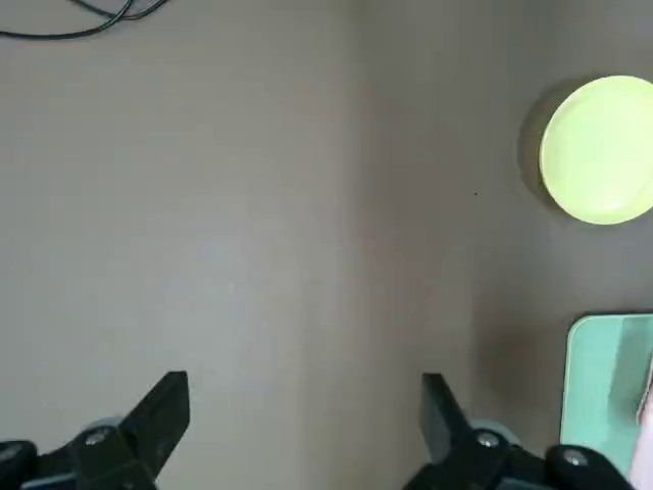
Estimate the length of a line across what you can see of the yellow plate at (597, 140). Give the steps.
Actual size ~ 18.1 cm
Edges: (596, 80), (596, 223)
Apparent size = 223 - 80 = 143 px
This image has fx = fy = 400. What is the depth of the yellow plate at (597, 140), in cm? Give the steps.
Distance from the camera = focal length * actual size / apparent size = 400 * 18.1 / 143 = 50.6 cm
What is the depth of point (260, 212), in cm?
52.3
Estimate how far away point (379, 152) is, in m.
0.516
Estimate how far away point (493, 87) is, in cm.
50.7
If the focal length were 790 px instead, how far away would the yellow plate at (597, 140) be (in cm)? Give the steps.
Distance from the camera = focal length * actual size / apparent size = 790 * 18.1 / 143 = 100.0 cm
